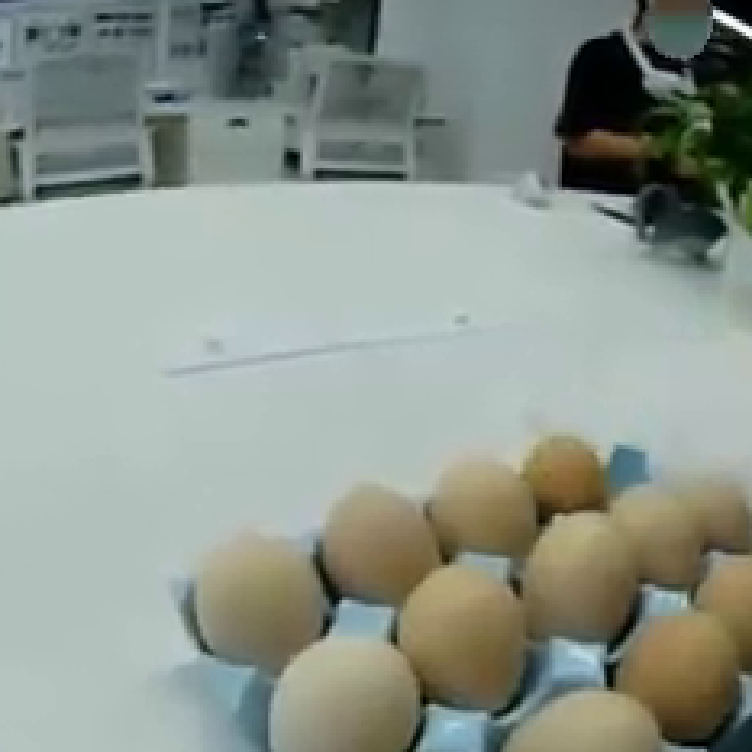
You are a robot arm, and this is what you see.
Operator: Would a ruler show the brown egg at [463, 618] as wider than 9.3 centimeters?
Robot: No.
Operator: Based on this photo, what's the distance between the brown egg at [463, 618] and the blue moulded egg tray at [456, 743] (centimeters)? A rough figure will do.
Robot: 4 centimeters.
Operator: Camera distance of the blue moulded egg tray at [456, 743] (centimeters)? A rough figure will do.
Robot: 17 centimeters.
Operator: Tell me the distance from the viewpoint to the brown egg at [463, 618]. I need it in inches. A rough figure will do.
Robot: 8 inches.
